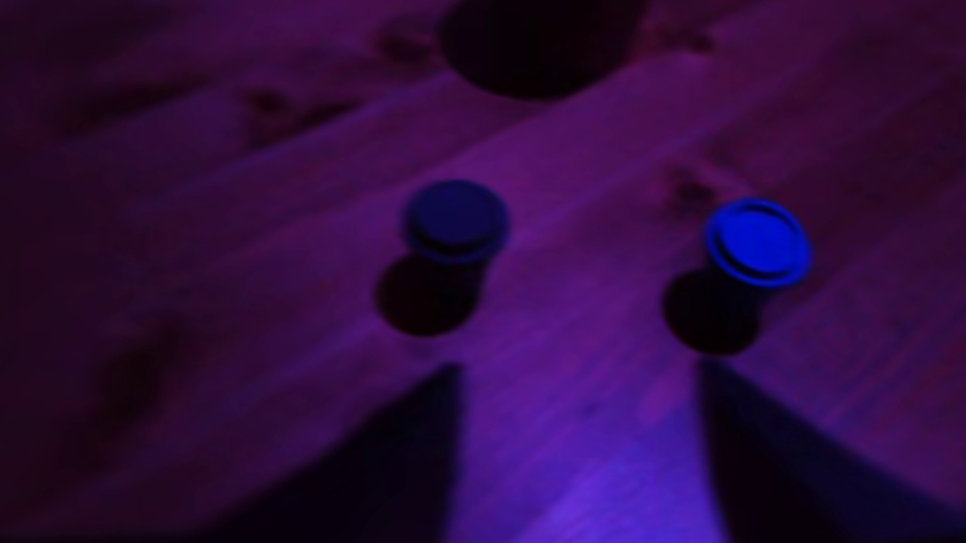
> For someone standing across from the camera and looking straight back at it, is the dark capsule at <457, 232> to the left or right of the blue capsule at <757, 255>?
right
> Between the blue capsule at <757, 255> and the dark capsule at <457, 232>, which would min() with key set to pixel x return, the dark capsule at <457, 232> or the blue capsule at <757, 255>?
the dark capsule
